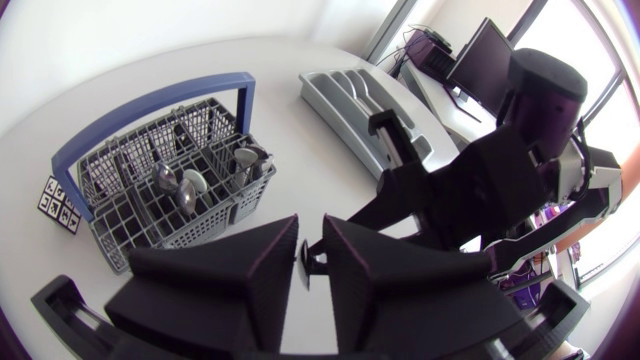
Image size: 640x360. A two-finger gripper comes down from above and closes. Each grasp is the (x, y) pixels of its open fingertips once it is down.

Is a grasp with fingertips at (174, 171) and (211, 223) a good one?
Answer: No

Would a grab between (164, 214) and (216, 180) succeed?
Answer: Yes

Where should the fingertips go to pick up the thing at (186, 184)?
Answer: [[160, 209], [221, 184]]

